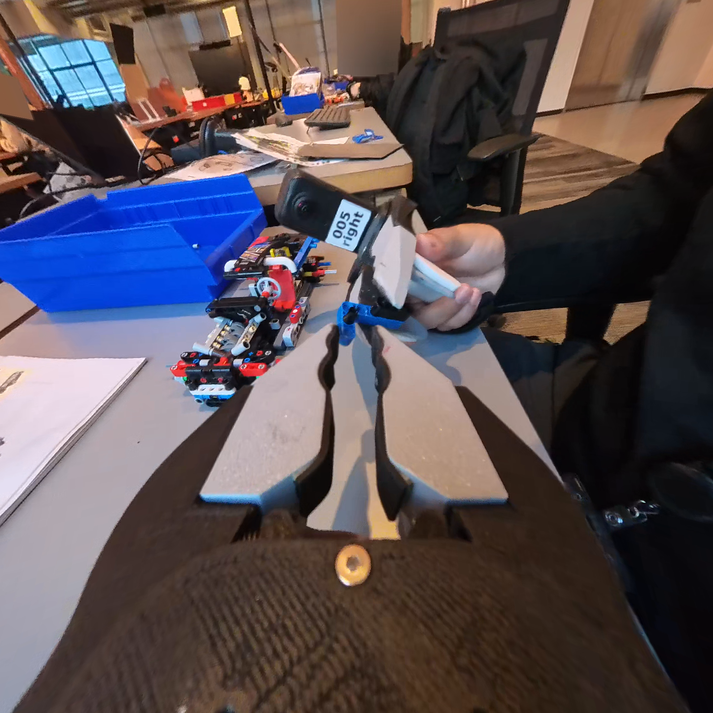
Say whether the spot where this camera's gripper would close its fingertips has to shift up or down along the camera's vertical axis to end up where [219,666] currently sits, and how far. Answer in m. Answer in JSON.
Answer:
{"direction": "down", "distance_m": 0.056}

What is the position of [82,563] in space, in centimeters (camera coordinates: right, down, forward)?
(-16.0, 12.1, 17.5)

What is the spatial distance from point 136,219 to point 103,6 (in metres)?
7.236

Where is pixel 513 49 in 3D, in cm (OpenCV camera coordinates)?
(45.8, -89.5, 87.3)

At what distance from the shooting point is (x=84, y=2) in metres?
4.392

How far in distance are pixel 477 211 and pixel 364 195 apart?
2.303 ft

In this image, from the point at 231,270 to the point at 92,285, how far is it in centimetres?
21.4

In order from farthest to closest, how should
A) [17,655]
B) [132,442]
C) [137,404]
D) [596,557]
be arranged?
[137,404], [132,442], [17,655], [596,557]

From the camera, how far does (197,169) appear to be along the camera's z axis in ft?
1.935

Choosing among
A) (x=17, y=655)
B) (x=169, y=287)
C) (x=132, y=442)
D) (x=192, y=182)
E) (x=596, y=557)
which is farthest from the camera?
(x=192, y=182)

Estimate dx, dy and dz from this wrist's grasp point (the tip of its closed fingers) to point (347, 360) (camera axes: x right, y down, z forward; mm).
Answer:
(-8, 19, 121)

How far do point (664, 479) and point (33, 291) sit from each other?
655 millimetres

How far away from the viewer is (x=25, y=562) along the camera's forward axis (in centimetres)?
17.9

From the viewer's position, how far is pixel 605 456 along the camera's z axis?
0.206 m

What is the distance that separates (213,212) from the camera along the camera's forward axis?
49.5 centimetres

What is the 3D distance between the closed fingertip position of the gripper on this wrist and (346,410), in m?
0.098

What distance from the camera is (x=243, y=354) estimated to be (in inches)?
10.11

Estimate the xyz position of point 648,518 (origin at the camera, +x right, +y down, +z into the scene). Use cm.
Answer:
(16.7, 9.3, 17.1)

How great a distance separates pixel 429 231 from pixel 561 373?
230mm

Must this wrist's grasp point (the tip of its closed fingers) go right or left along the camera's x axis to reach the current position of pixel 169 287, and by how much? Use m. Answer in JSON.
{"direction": "left", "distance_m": 0.232}

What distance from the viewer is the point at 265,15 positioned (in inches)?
193.94

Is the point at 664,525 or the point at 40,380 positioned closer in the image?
the point at 664,525

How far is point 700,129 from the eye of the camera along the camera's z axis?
23.1 cm

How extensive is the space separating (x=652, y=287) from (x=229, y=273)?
429 mm

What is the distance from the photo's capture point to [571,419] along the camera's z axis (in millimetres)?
257

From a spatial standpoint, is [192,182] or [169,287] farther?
[192,182]

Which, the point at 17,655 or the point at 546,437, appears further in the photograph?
the point at 546,437
